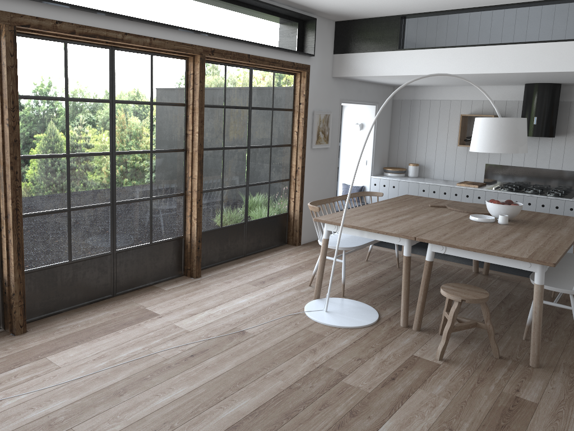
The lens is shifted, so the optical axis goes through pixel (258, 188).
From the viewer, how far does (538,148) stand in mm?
6693

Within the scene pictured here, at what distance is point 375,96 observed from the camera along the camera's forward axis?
294 inches

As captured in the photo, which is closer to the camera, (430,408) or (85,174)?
(430,408)

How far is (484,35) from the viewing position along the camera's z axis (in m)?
5.31

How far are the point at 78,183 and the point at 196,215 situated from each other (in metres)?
1.24

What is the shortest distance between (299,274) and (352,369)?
1.96m

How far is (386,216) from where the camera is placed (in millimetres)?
4577

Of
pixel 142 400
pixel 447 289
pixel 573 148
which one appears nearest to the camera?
pixel 142 400

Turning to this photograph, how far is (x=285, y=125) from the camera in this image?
6.03 m

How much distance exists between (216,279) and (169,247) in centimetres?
57

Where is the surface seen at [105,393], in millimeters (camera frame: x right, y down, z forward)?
(-888, 1194, 2892)

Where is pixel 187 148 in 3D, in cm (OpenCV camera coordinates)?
(-69, -39, 482)

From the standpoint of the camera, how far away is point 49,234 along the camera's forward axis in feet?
12.6

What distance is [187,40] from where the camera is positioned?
177 inches

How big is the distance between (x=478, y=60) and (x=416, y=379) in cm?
361

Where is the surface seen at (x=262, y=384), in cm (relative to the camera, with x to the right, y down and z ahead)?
(3, 120, 305)

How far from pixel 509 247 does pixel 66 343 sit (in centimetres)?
323

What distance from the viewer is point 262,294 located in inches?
180

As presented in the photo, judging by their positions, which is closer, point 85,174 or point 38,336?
point 38,336

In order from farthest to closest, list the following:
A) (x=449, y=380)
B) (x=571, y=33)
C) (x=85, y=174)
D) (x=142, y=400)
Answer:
(x=571, y=33), (x=85, y=174), (x=449, y=380), (x=142, y=400)

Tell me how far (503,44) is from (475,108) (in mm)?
2131

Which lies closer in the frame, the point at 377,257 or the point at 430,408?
the point at 430,408

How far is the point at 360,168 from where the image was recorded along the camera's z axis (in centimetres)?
779
